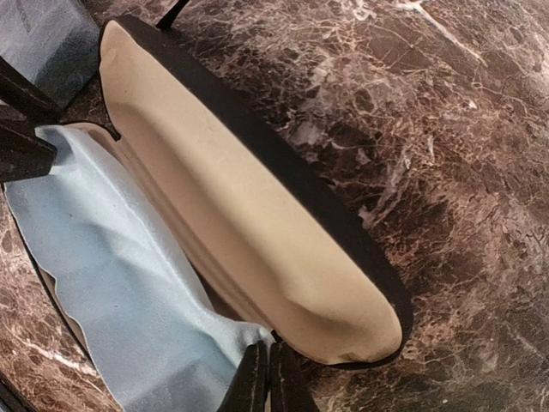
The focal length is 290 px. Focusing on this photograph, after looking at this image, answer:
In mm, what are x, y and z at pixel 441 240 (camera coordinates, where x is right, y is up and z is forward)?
(72, -14, 105)

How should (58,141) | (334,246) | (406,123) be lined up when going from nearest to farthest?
(334,246)
(58,141)
(406,123)

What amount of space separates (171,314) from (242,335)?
26 millimetres

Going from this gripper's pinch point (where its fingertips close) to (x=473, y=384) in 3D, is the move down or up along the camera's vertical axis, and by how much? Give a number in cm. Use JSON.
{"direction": "down", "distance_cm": 3.2}

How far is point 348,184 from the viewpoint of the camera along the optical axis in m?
0.114

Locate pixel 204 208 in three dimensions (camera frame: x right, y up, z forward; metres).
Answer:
(-0.022, -0.001, 0.103)

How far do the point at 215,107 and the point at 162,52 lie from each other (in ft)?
0.095

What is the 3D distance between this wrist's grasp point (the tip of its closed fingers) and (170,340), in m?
0.034

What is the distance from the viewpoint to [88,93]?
14.2 centimetres

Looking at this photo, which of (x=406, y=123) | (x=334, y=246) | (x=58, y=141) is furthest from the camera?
(x=406, y=123)

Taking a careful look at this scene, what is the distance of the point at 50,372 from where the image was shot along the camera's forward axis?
0.141 meters

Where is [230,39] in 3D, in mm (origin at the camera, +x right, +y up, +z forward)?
(-18, 81, 126)

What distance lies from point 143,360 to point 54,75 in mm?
144

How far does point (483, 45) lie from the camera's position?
10.3cm

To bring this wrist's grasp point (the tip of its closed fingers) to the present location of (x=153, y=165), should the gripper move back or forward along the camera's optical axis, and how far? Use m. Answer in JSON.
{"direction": "forward", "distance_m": 0.020}

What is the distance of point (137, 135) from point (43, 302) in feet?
0.419

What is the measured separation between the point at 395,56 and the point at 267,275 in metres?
0.109

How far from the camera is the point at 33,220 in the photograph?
0.281ft

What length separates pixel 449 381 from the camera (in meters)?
0.100

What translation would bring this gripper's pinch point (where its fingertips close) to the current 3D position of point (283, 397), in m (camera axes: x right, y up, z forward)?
(0.004, 0.005, -0.032)

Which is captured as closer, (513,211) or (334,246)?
(334,246)

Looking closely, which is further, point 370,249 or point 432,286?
point 432,286

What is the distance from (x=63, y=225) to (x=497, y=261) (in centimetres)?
17.7

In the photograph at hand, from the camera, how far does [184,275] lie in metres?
0.089

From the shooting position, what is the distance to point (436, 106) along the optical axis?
4.25 inches

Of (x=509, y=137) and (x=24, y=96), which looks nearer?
(x=24, y=96)

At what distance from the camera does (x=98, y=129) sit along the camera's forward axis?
123 millimetres
